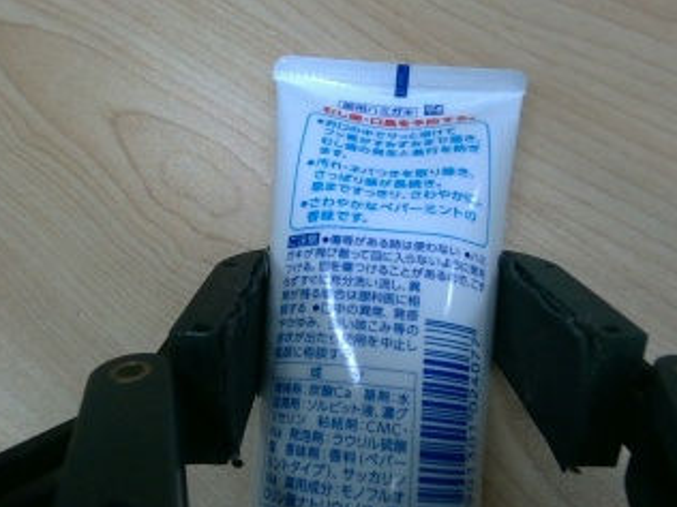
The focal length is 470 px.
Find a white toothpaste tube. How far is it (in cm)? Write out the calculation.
Position in the image: (386, 266)
Opposite edges: (270, 283), (494, 293)
Span in pixels = √((494 - 270)² + (293 - 283)²) = 224 px
Real span ≈ 3.9 cm
Depth = focal length · real span / span in pixels = 470 · 3.9 / 224 = 8.2 cm
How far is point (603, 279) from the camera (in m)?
0.110
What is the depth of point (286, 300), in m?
0.079
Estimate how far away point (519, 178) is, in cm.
11.6
